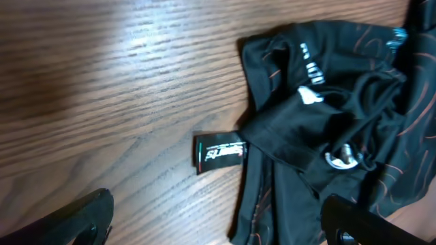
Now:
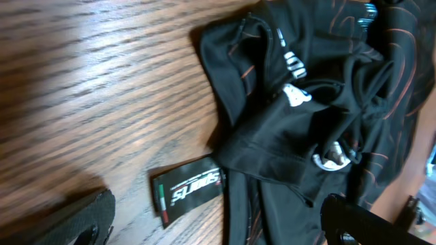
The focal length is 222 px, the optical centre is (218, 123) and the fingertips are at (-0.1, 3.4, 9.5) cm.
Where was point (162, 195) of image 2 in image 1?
[200, 151]
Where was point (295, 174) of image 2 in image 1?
[303, 161]
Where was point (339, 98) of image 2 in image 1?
[347, 104]
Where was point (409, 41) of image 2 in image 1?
[434, 66]
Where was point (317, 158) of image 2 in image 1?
[328, 156]
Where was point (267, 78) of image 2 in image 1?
[289, 81]
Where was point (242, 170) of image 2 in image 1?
[259, 146]
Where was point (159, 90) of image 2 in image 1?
[209, 77]
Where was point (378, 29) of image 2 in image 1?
[407, 52]
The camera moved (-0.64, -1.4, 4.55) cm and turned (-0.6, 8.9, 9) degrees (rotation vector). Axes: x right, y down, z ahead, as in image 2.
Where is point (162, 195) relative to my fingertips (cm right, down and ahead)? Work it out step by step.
In image 1: (200, 151)
Lens distortion: small
Without the rotation = (200, 151) rotated by (0.6, -8.9, -9) degrees = (169, 155)
Disparity in y = 155 - 195 = -40 px
Pixels from centre = 155 - 123 = 32 px
Depth = (focal length * move down - pixels from centre * move ahead) / disparity = (222 * (-1.4) - 32 * 4.55) / (-40) = (-310.8 - 145.6) / (-40) = -456.4 / (-40) = 11.4 cm
Right of the camera = (x - centre x) * depth / focal length = (162 - 218) * 11.4 / 222 = -2.9 cm
Down from the camera = (y - centre y) * depth / focal length = (195 - 123) * 11.4 / 222 = 3.7 cm
From the fingertips = (right, down, depth) - fingertips = (-2.9, 3.7, 11.4) - (-0.1, 3.4, 9.5) = (-2.8, 0.3, 1.9) cm
Would the fingertips close on that exact spot? no
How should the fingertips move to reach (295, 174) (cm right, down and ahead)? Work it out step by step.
In image 1: (303, 161)
Lens distortion: small
Without the rotation = (303, 161) rotated by (0.6, -8.9, -9) degrees = (270, 146)
Disparity in y = 146 - 174 = -28 px
Pixels from centre = 146 - 123 = 23 px
Depth = (focal length * move down - pixels from centre * move ahead) / disparity = (222 * (-1.4) - 23 * 4.55) / (-28) = (-310.8 - 104.65) / (-28) = -415.45 / (-28) = 14.8 cm
Right of the camera = (x - centre x) * depth / focal length = (295 - 218) * 14.8 / 222 = 5.1 cm
Down from the camera = (y - centre y) * depth / focal length = (174 - 123) * 14.8 / 222 = 3.4 cm
From the fingertips = (right, down, depth) - fingertips = (5.1, 3.4, 14.8) - (-0.1, 3.4, 9.5) = (5.2, 0.0, 5.3) cm
Would the fingertips close on that exact spot? no
